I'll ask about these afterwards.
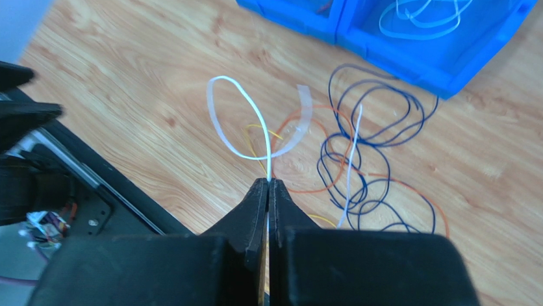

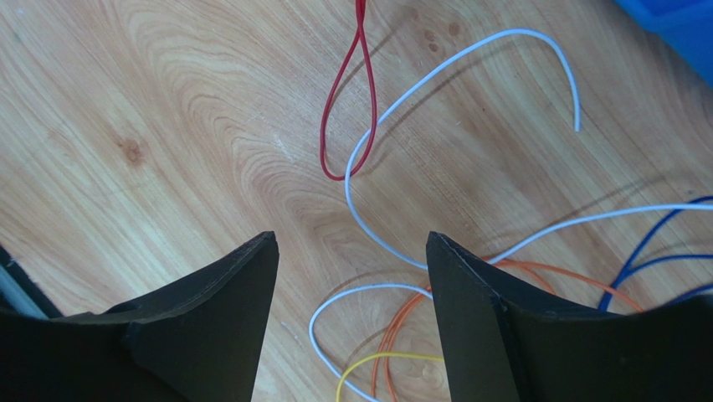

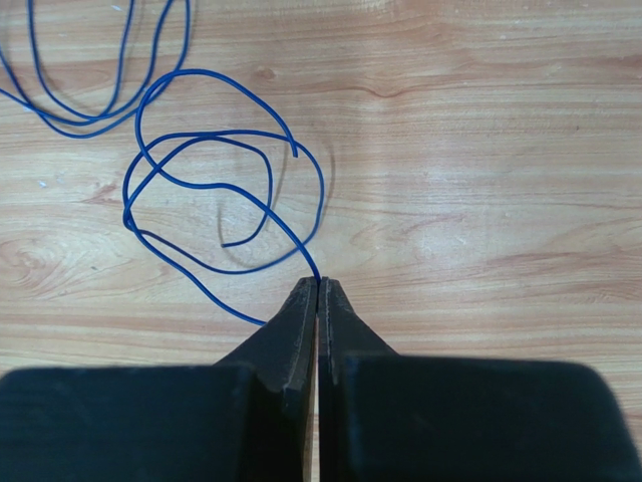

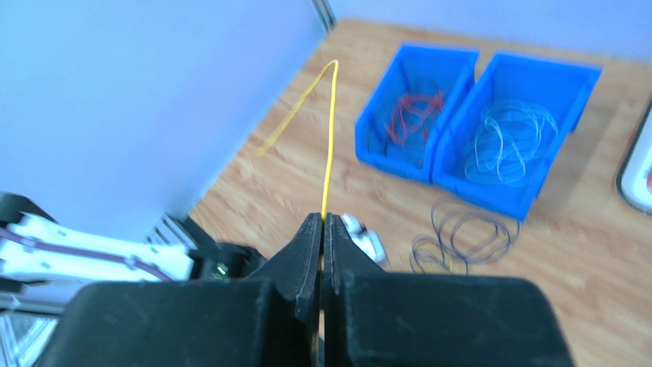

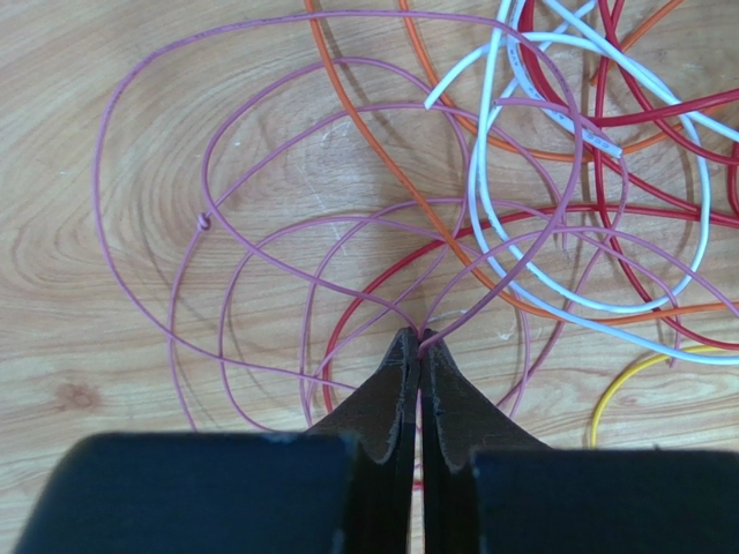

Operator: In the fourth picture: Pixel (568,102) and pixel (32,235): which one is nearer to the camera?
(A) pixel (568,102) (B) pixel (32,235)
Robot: B
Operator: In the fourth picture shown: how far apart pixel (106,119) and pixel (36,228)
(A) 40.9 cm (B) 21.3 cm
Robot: A
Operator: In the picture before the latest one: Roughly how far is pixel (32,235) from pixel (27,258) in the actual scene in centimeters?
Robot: 2.4 cm
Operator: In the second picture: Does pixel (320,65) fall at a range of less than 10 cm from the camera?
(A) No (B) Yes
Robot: A
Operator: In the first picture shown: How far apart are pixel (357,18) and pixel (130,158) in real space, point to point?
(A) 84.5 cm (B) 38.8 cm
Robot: B
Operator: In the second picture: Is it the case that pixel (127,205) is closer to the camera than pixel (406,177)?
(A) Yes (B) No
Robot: B
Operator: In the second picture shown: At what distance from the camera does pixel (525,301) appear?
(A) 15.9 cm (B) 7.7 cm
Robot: B
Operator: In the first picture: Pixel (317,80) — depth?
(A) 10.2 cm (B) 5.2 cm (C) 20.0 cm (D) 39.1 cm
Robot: D
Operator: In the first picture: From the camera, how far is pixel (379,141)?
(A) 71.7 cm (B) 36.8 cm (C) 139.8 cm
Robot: B
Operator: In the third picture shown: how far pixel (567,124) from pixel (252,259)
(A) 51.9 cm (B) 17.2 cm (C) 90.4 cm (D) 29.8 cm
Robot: B
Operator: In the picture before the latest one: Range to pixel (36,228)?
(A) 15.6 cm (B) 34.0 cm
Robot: B
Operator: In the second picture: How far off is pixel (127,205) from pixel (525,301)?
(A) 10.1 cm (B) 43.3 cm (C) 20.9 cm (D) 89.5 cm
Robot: C
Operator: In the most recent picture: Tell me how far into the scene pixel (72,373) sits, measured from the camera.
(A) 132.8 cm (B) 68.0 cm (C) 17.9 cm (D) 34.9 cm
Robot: C
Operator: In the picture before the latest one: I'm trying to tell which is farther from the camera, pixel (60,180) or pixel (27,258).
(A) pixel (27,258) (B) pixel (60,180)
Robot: B
